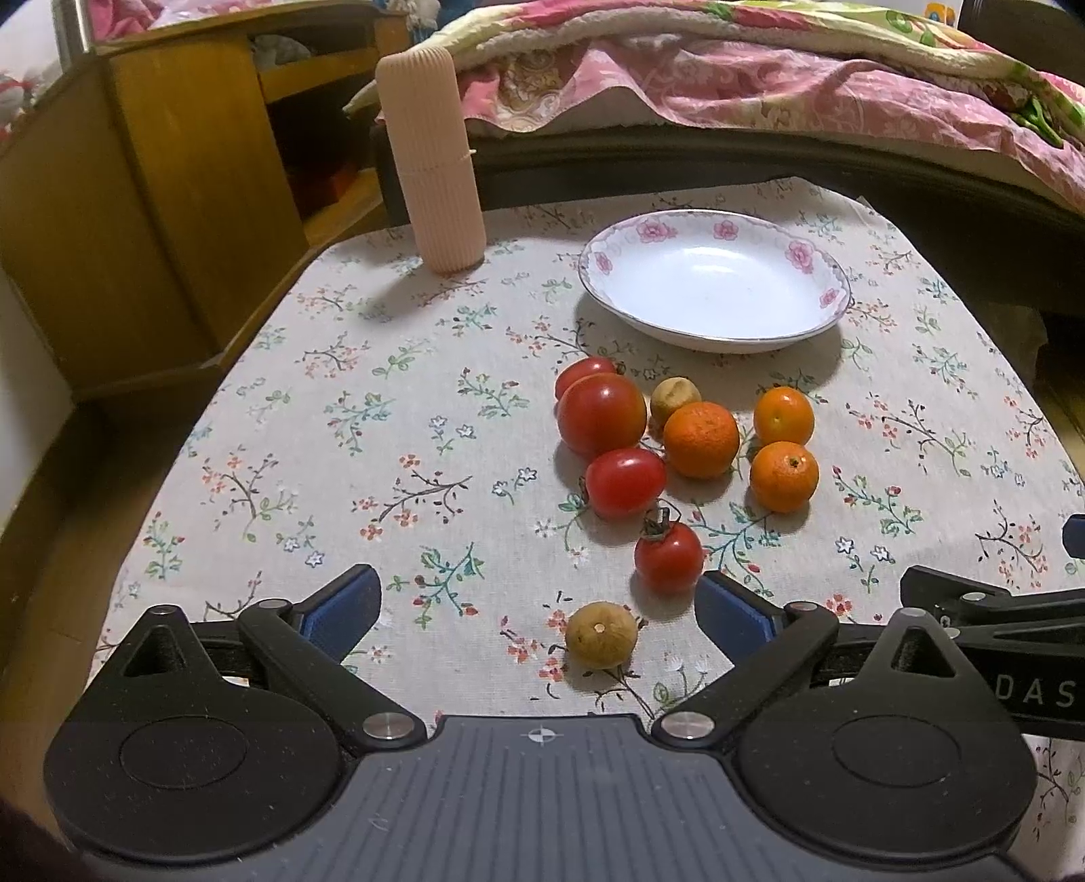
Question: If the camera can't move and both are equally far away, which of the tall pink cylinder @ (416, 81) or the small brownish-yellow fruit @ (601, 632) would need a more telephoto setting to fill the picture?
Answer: the small brownish-yellow fruit

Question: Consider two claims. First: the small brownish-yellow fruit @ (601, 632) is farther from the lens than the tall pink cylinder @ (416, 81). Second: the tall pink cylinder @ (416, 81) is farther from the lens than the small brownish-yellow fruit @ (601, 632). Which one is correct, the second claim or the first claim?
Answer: the second claim

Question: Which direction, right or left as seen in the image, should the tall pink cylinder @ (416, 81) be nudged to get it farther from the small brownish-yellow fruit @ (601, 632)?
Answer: left

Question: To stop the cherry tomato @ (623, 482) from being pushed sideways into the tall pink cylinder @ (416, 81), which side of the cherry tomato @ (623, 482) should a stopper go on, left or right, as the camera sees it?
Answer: left

